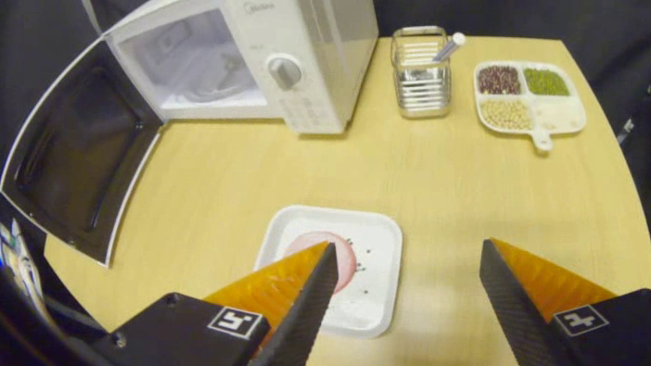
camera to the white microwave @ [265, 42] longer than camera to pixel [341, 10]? No.
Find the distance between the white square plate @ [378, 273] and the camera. ~0.290 m.
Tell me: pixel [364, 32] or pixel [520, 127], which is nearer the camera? Pixel [520, 127].
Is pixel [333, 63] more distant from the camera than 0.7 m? No.
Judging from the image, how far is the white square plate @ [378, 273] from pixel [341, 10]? ~0.360 m.
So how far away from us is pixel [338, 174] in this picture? ~0.380 m.
